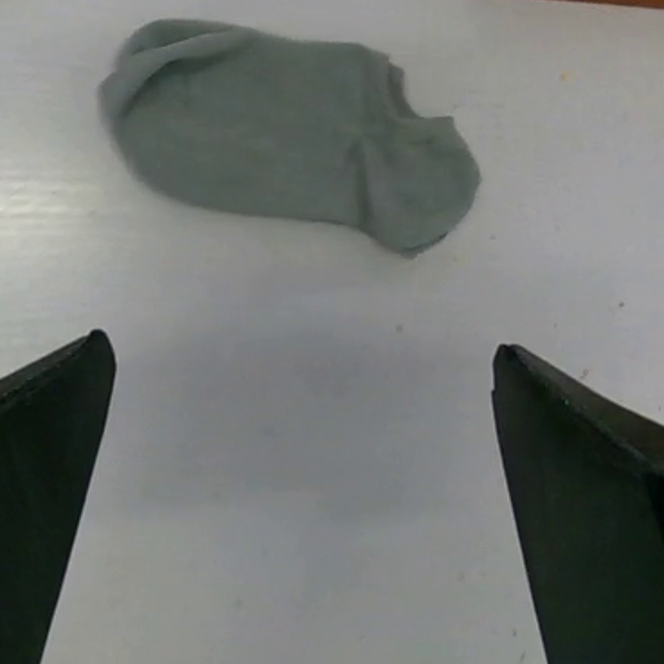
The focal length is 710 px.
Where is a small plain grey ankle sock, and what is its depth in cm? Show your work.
Pixel: (233, 119)
Endpoints: (104, 84), (477, 172)
Apparent size = √((477 − 104)² + (172 − 84)²) = 383 px
Real size ≈ 16.6 cm
Depth = focal length × real size ÷ apparent size = 710 × 16.6 ÷ 383 = 30.8 cm
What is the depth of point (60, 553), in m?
0.123
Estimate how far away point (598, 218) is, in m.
0.360
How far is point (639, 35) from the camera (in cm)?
36.6
